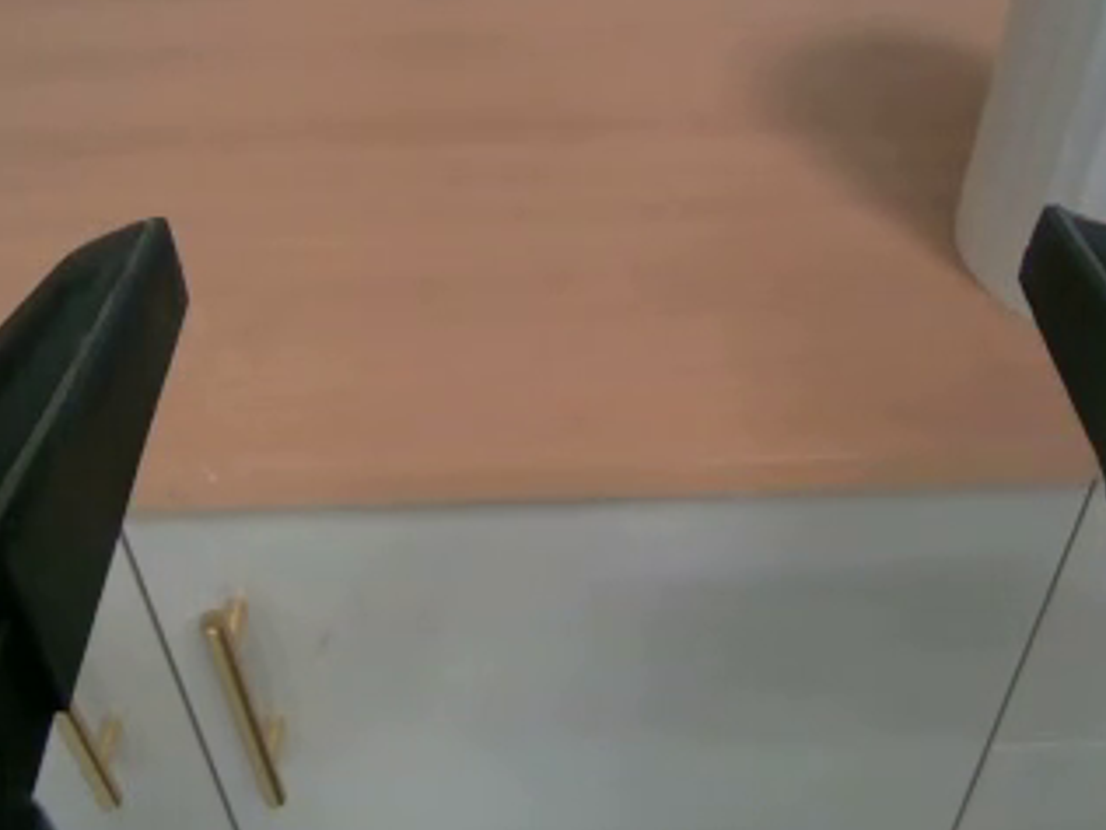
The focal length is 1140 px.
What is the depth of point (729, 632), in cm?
50.6
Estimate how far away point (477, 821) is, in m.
0.621
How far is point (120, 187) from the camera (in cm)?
59.5
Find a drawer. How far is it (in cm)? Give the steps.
Pixel: (656, 691)
Edge pixels: (195, 707), (1007, 683)
Size in pixels = √((1007 − 195)² + (707 − 683)²) = 812 px
True size ≈ 39.1 cm
Depth = focal length × true size / size in pixels = 1140 × 39.1 / 812 = 54.9 cm
